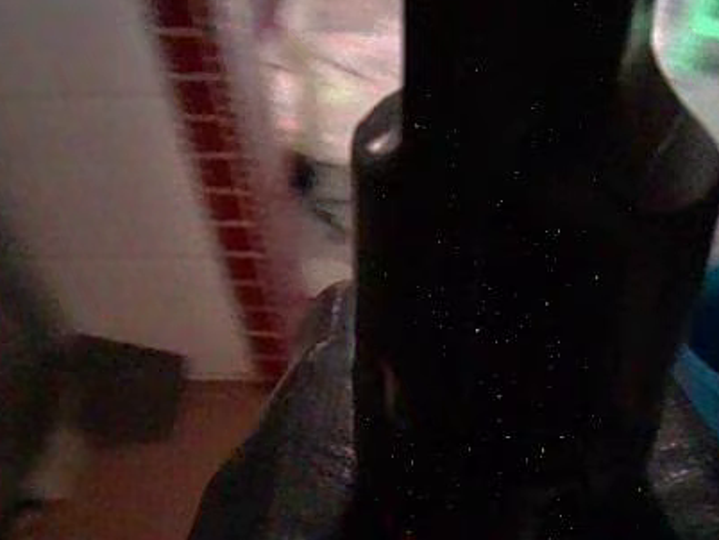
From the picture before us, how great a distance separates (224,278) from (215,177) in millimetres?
161

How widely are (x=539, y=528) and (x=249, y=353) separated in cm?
103.7

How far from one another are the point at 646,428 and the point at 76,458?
1074 millimetres

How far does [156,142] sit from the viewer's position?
33.67 inches

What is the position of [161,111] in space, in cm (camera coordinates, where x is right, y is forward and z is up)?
(-21.6, 82.6, 17.3)

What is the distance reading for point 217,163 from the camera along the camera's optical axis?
85.6 centimetres

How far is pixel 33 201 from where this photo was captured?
0.94 meters

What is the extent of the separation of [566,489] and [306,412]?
0.079 feet

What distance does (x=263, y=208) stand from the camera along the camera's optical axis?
0.93 metres

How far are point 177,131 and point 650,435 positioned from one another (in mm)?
832

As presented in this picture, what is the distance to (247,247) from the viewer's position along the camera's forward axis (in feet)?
3.07

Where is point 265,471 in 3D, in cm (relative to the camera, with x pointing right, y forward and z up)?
(-0.8, 6.3, -1.7)

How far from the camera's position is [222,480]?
66 millimetres

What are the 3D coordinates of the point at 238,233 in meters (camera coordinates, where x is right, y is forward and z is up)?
(-0.148, 0.923, 0.045)

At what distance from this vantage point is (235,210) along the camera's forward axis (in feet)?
2.94

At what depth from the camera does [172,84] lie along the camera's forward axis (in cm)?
79.6

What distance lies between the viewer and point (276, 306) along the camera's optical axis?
39.53 inches
